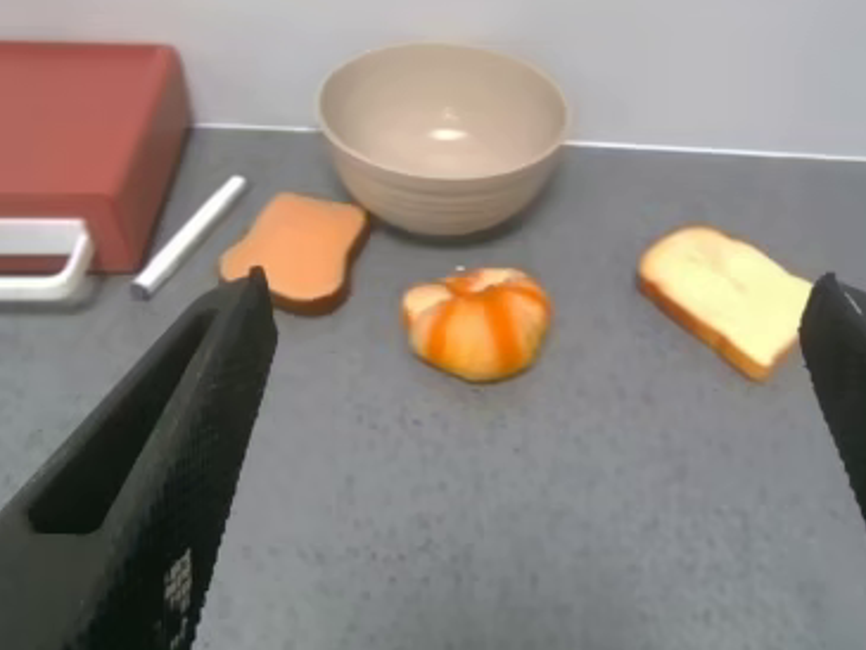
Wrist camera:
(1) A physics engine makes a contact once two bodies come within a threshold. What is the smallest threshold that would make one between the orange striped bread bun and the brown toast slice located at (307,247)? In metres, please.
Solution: 0.04 m.
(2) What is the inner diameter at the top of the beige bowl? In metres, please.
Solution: 0.19 m.
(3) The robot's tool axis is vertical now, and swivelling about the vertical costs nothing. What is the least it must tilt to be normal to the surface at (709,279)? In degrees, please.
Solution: 1 degree.
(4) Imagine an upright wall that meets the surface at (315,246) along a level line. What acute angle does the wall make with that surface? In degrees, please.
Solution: 89 degrees.
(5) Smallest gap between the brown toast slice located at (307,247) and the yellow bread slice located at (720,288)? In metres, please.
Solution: 0.21 m.
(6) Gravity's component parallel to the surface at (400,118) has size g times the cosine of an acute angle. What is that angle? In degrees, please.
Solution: 37 degrees.
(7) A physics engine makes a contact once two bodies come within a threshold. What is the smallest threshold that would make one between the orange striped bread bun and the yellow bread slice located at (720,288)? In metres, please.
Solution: 0.09 m.
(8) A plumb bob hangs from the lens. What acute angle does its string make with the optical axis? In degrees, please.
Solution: 43 degrees.
